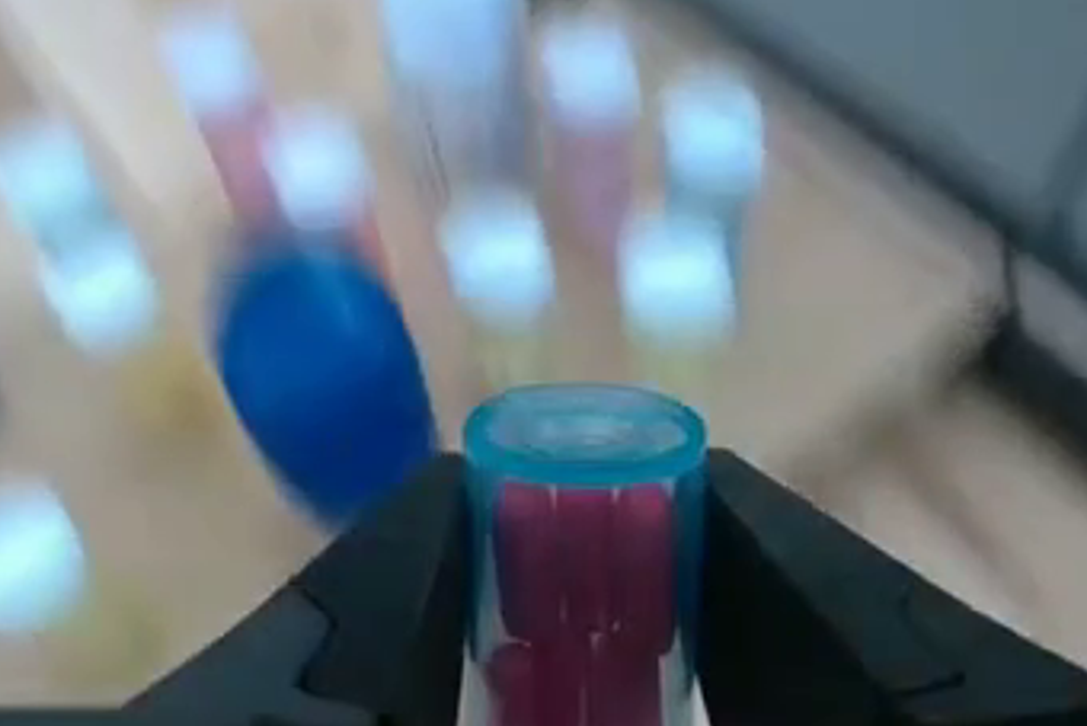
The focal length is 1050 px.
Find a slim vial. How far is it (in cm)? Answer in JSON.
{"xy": [586, 449], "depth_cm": 9.6}
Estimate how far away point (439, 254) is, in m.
0.317
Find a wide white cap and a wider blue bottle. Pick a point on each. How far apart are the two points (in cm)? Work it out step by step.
Wide white cap: pixel (17, 545), depth ≈ 21.6 cm
Wider blue bottle: pixel (321, 375), depth ≈ 20.3 cm
Difference across the image ≈ 7.4 cm
Depth difference = 21.6 − 20.3 = 1.3 cm
Distance = √(difference across the image² + depth difference²) = √(7.4² + 1.3²) = 7.5 cm
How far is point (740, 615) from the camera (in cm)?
8.6
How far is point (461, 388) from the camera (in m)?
0.292
